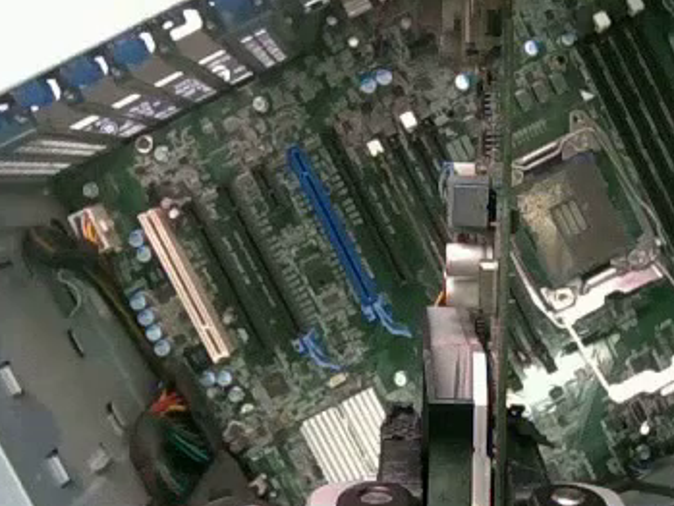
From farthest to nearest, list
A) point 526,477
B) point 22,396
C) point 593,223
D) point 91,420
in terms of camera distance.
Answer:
point 593,223
point 91,420
point 22,396
point 526,477

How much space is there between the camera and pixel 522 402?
16.12 inches

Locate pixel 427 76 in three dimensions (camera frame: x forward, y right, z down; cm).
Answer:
(39.8, 4.8, -9.4)

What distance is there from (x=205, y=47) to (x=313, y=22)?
3.77 inches

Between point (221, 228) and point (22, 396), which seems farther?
point (221, 228)

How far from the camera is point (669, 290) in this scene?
0.400 m

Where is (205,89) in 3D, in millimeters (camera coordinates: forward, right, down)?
(379, -64, -81)

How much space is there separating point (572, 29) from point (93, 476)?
31.3 cm

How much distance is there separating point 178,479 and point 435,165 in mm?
198

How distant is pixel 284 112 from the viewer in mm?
406

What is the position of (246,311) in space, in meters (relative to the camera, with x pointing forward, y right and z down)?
(0.407, -0.046, 0.030)

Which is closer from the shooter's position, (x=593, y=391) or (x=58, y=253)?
(x=58, y=253)

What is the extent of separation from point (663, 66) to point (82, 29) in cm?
29.4

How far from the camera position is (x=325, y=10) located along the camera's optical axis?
0.389m

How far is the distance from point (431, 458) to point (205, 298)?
29.1cm

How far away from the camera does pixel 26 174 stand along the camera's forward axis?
37.1 centimetres

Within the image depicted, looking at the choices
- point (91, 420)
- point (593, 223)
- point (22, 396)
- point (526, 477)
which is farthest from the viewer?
point (593, 223)

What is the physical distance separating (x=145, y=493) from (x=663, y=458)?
271mm

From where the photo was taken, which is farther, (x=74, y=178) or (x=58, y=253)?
(x=74, y=178)

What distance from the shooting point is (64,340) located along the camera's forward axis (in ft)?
1.173

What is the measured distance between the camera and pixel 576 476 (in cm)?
41.3

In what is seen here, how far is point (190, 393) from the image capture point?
402mm

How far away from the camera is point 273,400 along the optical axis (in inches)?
16.48
